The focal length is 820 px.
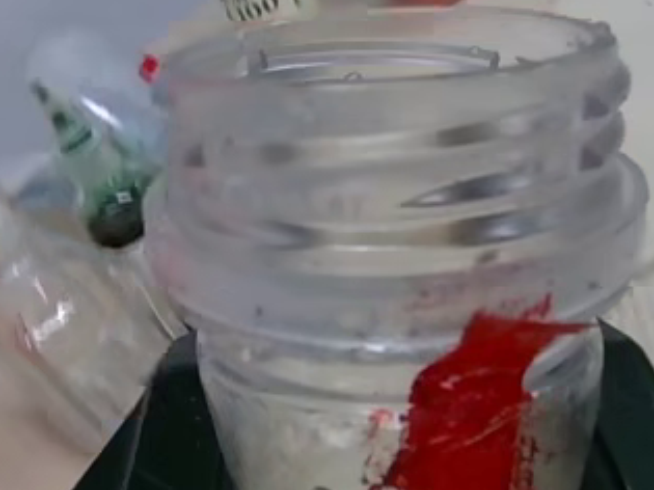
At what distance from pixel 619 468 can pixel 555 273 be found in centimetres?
1.6

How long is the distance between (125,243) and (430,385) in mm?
275

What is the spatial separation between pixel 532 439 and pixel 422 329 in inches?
0.47

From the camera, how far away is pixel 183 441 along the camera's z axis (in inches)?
2.67

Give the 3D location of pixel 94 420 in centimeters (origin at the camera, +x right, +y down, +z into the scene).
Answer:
(-8.8, 6.6, 30.6)

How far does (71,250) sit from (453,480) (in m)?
0.276

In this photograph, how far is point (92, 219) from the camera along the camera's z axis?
0.324 metres

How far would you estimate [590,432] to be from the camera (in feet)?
0.221

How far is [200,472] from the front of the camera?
0.065 m

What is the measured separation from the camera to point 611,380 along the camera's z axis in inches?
2.82

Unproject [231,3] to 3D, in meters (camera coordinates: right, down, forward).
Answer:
(-0.063, -0.159, 0.537)

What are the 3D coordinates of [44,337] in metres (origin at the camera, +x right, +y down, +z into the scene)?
(-0.102, 0.033, 0.291)

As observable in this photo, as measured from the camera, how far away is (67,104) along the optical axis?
0.307m

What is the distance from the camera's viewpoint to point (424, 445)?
0.060 m

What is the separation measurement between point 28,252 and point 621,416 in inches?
10.63

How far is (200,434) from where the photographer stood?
6.8 cm

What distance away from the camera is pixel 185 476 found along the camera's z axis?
0.065m
